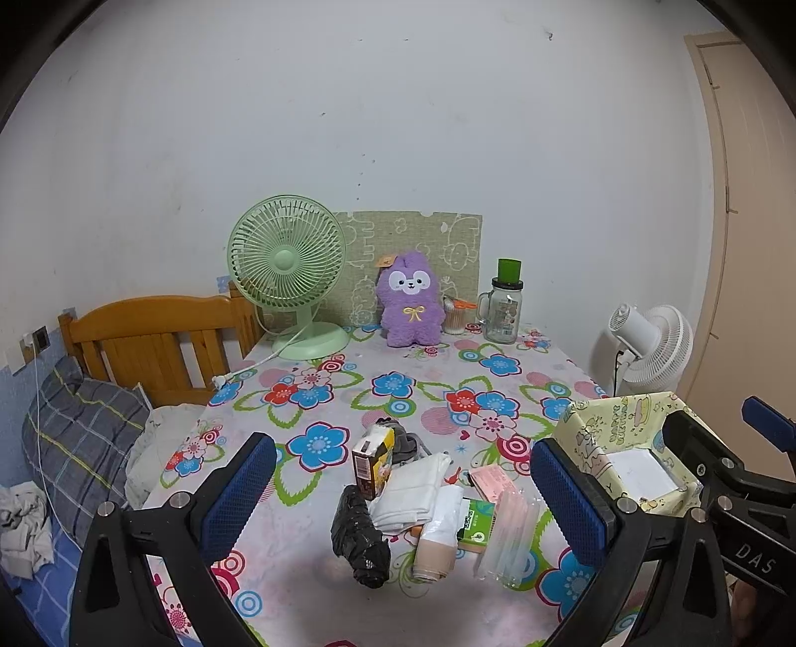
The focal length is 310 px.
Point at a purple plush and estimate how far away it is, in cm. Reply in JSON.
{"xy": [407, 288], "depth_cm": 65.4}
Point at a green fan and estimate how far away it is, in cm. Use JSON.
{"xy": [286, 250], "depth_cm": 47.1}
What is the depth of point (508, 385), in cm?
51.5
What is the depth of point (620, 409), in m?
0.30
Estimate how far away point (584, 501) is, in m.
0.07
